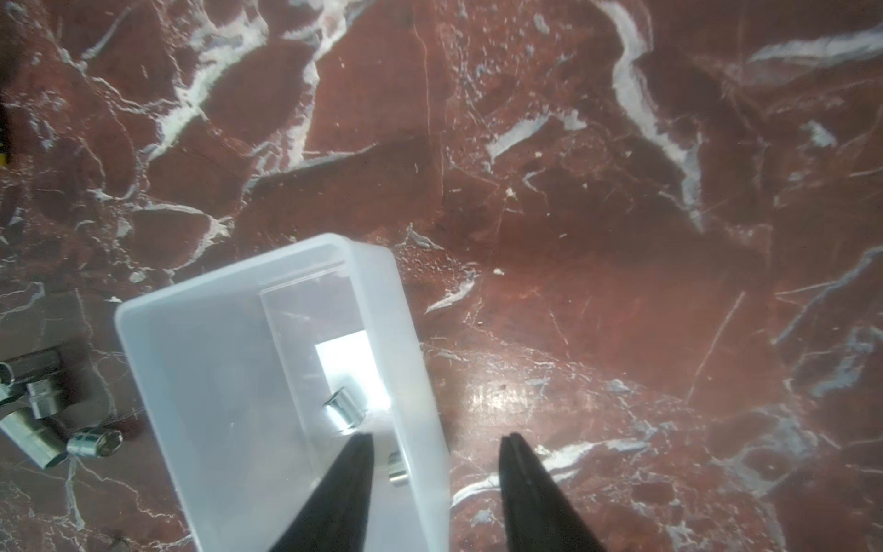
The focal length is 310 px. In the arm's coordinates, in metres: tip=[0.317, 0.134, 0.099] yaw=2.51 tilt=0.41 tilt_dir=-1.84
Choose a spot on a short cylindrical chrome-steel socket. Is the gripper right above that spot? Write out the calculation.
Short cylindrical chrome-steel socket: pixel (96, 441)
Where the gripper would land: (458, 352)
Gap right in the image: about -0.253 m
Gap up in the image: about -0.074 m
Image right, in the arm's axes = (cos(yaw), sin(yaw)) = (cos(2.51), sin(2.51)) = (-0.807, 0.590)
Image up, in the arm's axes = (-sin(yaw), cos(yaw)) = (-0.590, -0.807)
Move = gap right * image right + gap up * image up = -0.253 * (-0.807, 0.590) + (-0.074) * (-0.590, -0.807) = (0.248, -0.090) m
Target = tip + move = (0.317, 0.134) + (0.248, -0.090) = (0.565, 0.044) m
Distance to move = sqrt(0.248^2 + (-0.090)^2) = 0.264 m
Lined up (within 0.02 m)? 0.264 >= 0.02, so no
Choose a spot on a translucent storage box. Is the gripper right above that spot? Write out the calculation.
Translucent storage box: pixel (240, 451)
Where the gripper would land: (458, 352)
Gap right in the image: about -0.113 m
Gap up in the image: about -0.045 m
Image right, in the arm's axes = (cos(yaw), sin(yaw)) = (cos(2.51), sin(2.51)) = (-0.807, 0.590)
Image up, in the arm's axes = (-sin(yaw), cos(yaw)) = (-0.590, -0.807)
Move = gap right * image right + gap up * image up = -0.113 * (-0.807, 0.590) + (-0.045) * (-0.590, -0.807) = (0.118, -0.030) m
Target = tip + move = (0.317, 0.134) + (0.118, -0.030) = (0.435, 0.104) m
Distance to move = sqrt(0.118^2 + (-0.030)^2) = 0.122 m
Lined up (within 0.02 m)? 0.122 >= 0.02, so no
